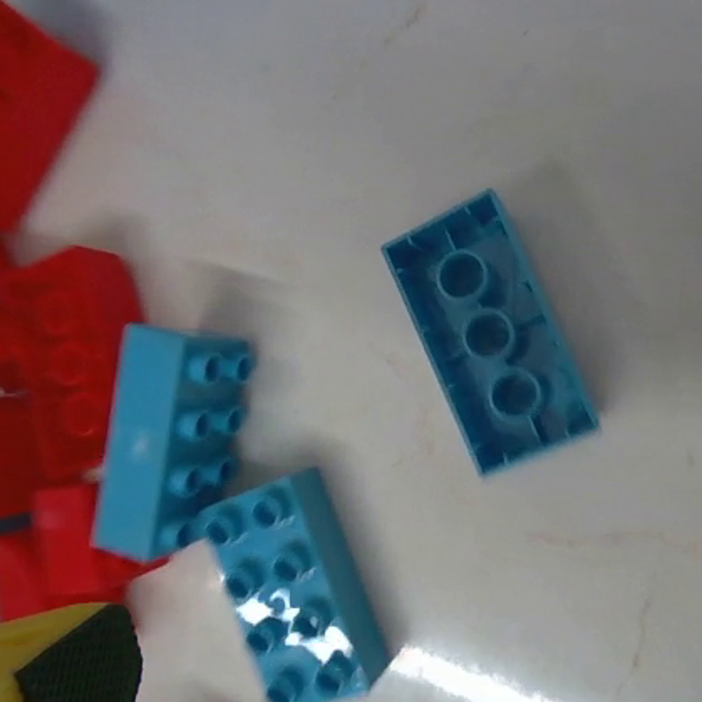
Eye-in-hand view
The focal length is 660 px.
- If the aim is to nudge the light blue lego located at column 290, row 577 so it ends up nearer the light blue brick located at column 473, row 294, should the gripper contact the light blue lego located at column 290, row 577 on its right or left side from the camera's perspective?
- Left.
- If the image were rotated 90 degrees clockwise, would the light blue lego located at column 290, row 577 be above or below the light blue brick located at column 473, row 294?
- Above.
